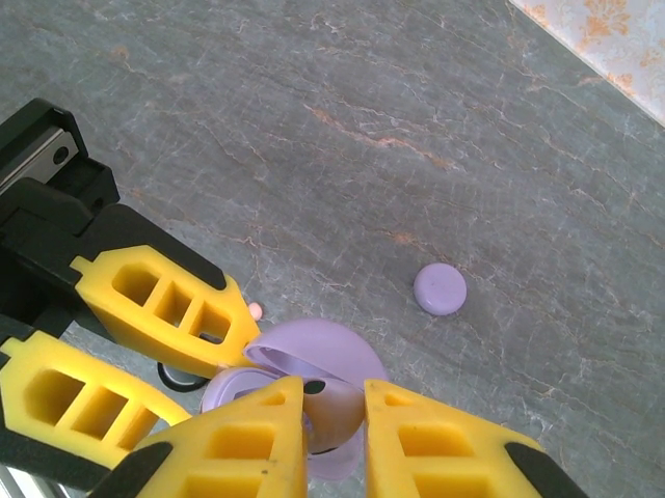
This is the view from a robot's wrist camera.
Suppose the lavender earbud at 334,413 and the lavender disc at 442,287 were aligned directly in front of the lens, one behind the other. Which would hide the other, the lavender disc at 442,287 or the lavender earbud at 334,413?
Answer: The lavender earbud
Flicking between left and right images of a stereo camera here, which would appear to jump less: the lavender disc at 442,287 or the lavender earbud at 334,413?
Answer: The lavender disc
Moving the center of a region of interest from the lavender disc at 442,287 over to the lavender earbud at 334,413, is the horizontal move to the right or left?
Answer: Left
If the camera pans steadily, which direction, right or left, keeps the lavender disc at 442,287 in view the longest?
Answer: Right
